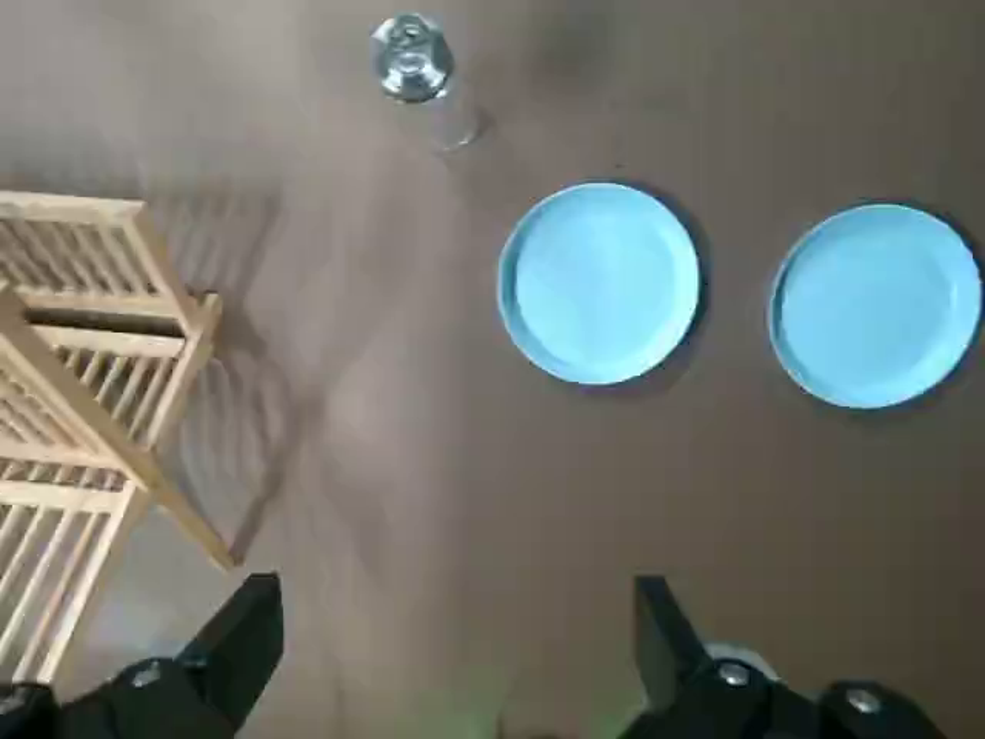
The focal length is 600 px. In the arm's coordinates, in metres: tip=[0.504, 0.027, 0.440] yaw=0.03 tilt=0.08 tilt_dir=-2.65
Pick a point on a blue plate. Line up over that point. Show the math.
Blue plate: pixel (601, 280)
Where the gripper would land: (518, 360)
Offset right in the picture ≈ 0.079 m
Offset up in the picture ≈ 0.077 m
Picture right, in the arm's axes = (cos(yaw), sin(yaw)) = (cos(0.03), sin(0.03)) = (1.000, 0.030)
Picture up, in the arm's axes = (-sin(yaw), cos(yaw)) = (-0.030, 1.000)
Move = offset right * picture right + offset up * picture up = 0.079 * (1.000, 0.030) + 0.077 * (-0.030, 1.000) = (0.077, 0.079) m
Goal = tip + move = (0.504, 0.027) + (0.077, 0.079) = (0.581, 0.106) m
Distance to move = sqrt(0.077^2 + 0.079^2) = 0.110 m
Lined up to begin with (within 0.02 m)? 0.110 >= 0.02, so no
